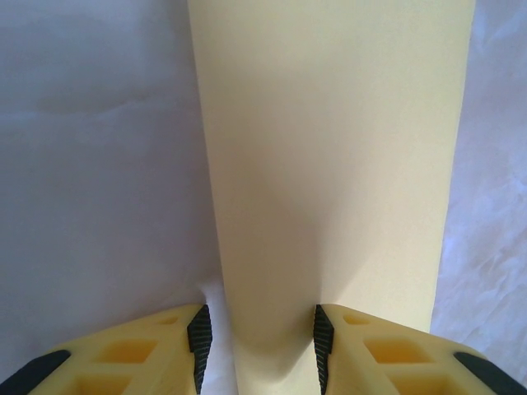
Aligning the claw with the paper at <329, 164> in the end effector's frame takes 20 mm right and 40 mm up.
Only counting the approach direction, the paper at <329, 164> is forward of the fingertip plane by 20 mm.
